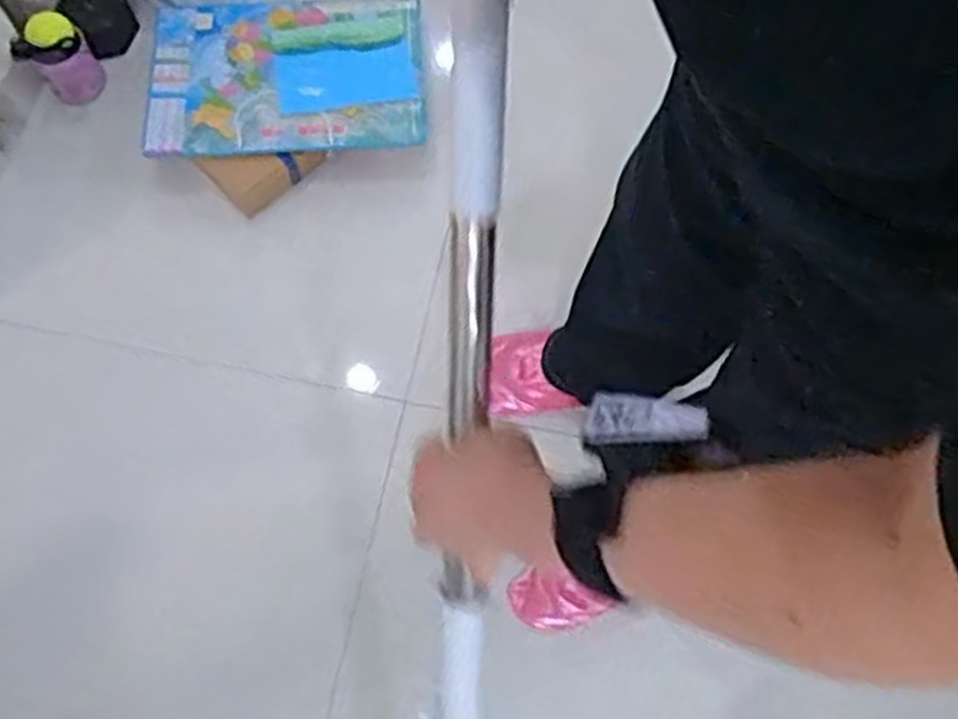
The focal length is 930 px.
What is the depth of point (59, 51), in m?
1.35
